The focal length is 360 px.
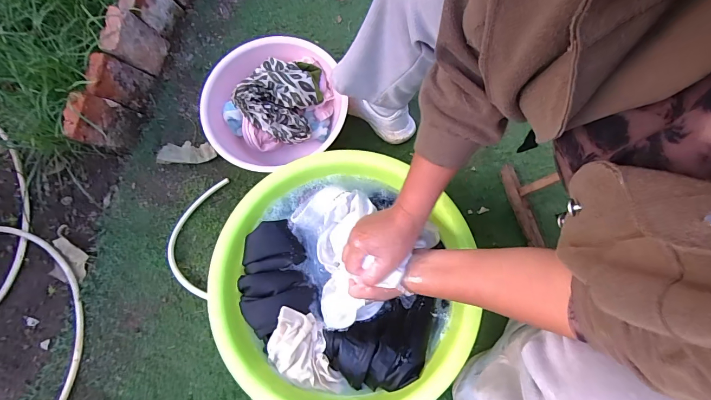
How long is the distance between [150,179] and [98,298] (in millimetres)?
304

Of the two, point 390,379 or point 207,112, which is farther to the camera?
point 207,112

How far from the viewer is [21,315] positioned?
0.86 metres

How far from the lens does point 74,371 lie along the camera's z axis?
805mm

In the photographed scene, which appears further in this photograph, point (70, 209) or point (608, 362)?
point (70, 209)

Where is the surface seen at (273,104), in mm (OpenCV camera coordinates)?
(-189, -221, 839)

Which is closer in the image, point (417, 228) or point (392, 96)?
point (417, 228)

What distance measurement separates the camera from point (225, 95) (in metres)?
0.88

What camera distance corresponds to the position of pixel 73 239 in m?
0.88

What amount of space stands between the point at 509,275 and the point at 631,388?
0.14m

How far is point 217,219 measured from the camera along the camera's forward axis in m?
0.89

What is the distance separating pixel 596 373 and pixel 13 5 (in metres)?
1.30

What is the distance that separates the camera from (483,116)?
0.40 metres

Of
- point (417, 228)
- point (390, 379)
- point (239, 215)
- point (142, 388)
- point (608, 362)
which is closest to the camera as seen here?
point (608, 362)

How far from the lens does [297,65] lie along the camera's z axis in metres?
0.86

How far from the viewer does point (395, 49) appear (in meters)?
0.61

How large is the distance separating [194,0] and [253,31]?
0.21 meters

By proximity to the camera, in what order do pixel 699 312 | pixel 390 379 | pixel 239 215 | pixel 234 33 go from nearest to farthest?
pixel 699 312, pixel 390 379, pixel 239 215, pixel 234 33

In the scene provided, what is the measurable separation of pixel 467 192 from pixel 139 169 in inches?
32.82

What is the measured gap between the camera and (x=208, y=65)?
3.314ft

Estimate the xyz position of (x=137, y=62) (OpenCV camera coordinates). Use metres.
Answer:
(-0.552, -0.350, 0.918)

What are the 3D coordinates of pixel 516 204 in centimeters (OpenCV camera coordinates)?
(37.1, 0.9, 83.3)

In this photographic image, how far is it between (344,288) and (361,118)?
0.50 meters
